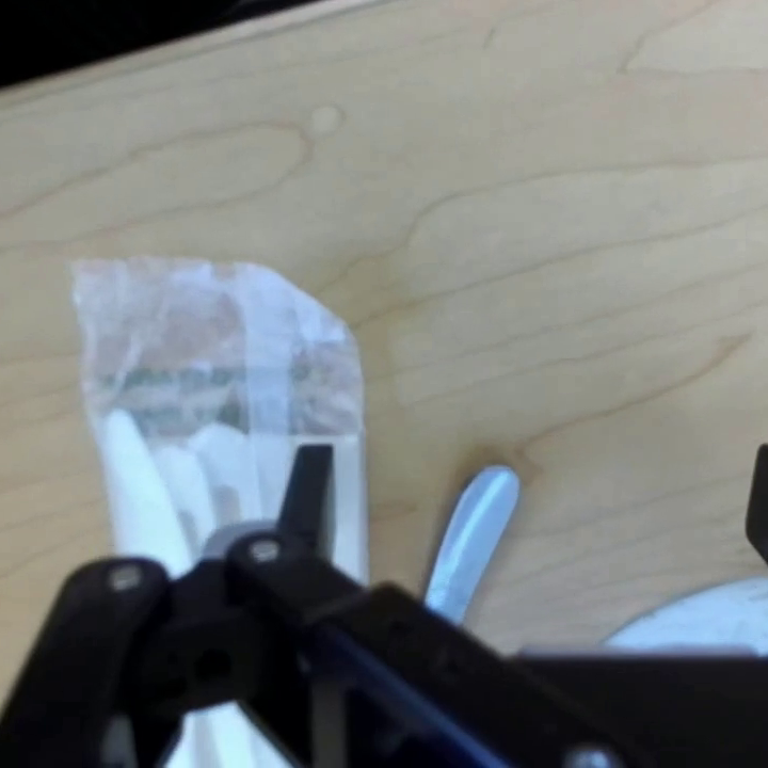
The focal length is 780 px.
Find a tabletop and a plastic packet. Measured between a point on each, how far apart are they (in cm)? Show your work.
Tabletop: pixel (611, 278), depth ≈ 16.8 cm
Plastic packet: pixel (185, 321), depth ≈ 15.8 cm
Gap across the image ≈ 9.0 cm
Depth gap = 16.8 − 15.8 = 1.0 cm
Straight-line distance = √(gap across the image² + depth gap²) = √(9.0² + 1.0²) = 9.1 cm
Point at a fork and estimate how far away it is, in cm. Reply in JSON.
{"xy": [472, 544], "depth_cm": 18.3}
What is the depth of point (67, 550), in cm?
17.4
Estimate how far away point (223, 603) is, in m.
0.112
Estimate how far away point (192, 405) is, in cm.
16.3
